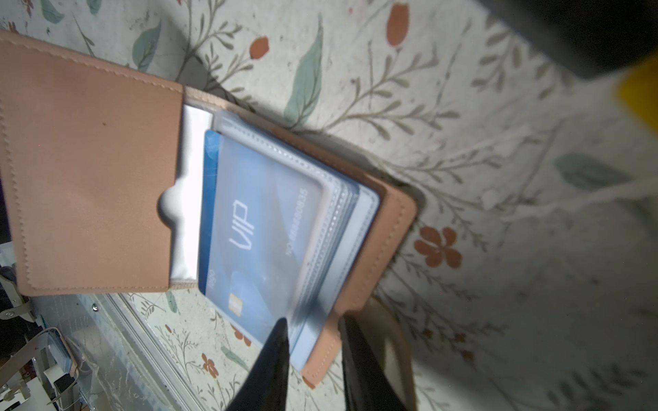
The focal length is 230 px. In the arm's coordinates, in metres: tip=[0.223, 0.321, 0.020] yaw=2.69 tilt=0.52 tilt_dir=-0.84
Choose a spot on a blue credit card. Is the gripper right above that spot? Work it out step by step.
Blue credit card: pixel (255, 220)
Where the gripper would land: (317, 328)
Error right in the picture ≈ -0.024 m
Error up in the picture ≈ 0.043 m
Picture right, in the arm's axes = (cos(yaw), sin(yaw)) = (cos(2.69), sin(2.69)) = (-0.900, 0.436)
Picture up, in the arm's axes = (-sin(yaw), cos(yaw)) = (-0.436, -0.900)
Move = error right × picture right + error up × picture up = -0.024 × (-0.900, 0.436) + 0.043 × (-0.436, -0.900) = (0.003, -0.049) m
Goal = tip + move = (0.223, 0.321) + (0.003, -0.049) = (0.226, 0.272) m
Distance to move = √(0.003² + (-0.049)²) = 0.049 m
Lined up (within 0.02 m)? 0.049 ≥ 0.02, so no
